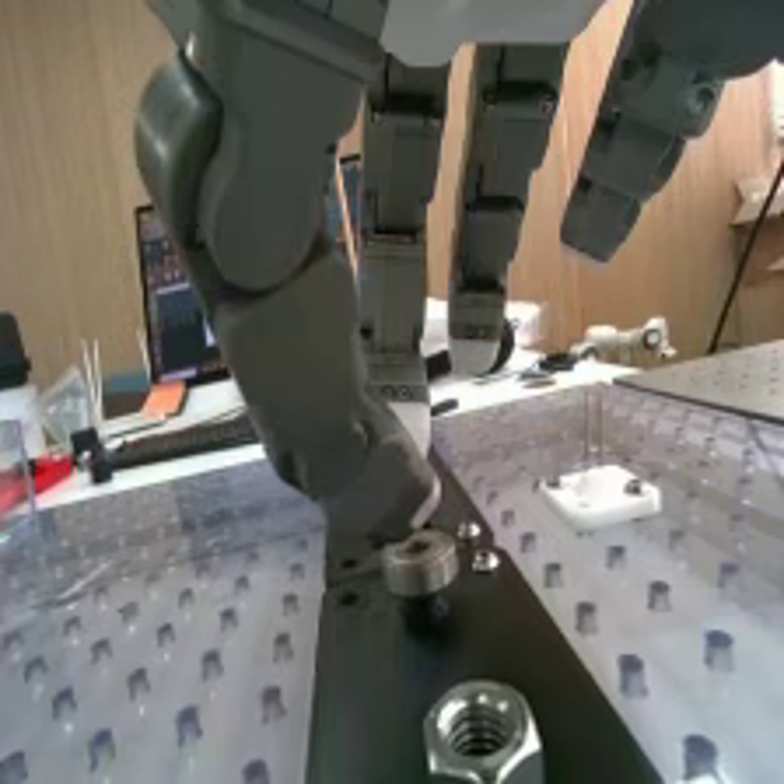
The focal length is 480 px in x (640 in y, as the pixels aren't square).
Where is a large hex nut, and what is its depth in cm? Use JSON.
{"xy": [481, 733], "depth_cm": 8.6}
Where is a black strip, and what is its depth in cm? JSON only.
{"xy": [393, 673], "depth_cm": 12.8}
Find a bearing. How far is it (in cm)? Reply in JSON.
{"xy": [418, 561], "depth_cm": 14.4}
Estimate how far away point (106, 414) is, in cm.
219.6
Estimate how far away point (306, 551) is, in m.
0.232
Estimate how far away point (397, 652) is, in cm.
13.6
